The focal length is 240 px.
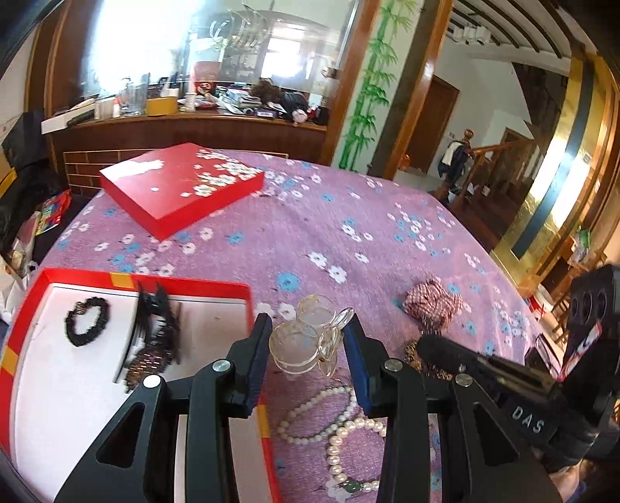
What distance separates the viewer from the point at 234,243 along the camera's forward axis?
0.302m

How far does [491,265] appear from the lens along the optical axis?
46.1 cm

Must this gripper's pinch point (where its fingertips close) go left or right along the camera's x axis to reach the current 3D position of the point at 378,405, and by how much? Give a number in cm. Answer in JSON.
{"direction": "right", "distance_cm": 2.3}

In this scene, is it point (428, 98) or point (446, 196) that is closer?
point (446, 196)

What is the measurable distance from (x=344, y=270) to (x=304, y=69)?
75.4cm

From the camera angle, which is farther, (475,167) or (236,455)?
(475,167)

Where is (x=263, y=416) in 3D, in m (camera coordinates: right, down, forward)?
(-0.030, 0.108, 0.135)

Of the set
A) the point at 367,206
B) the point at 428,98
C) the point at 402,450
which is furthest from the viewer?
the point at 428,98

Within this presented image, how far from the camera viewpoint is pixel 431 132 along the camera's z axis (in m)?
3.765

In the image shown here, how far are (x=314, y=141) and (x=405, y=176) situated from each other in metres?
3.471

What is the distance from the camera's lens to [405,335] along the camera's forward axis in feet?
0.828

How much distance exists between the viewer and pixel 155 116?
0.512 metres

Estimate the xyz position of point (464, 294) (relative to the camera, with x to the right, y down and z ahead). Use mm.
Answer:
(269, 61, 343)

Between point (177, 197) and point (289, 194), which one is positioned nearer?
point (177, 197)

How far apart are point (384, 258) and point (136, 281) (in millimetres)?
336

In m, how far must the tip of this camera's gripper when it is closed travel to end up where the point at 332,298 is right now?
0.145

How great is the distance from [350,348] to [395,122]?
89.3cm

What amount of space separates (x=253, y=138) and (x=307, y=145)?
0.573 ft

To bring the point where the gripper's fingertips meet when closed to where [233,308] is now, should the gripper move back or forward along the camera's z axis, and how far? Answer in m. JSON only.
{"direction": "forward", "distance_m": 0.092}

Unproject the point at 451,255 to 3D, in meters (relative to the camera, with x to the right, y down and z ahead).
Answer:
(0.299, -0.008, 0.434)

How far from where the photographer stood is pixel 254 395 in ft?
0.240

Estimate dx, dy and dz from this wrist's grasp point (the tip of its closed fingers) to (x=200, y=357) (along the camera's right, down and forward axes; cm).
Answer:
(-9.1, 4.9, 4.6)

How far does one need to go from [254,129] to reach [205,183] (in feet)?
1.288

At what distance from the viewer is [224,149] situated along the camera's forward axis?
2.105 feet

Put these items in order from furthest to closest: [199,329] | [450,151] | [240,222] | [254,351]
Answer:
1. [450,151]
2. [240,222]
3. [199,329]
4. [254,351]

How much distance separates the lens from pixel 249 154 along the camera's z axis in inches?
20.40

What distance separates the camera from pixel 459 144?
211.4 cm
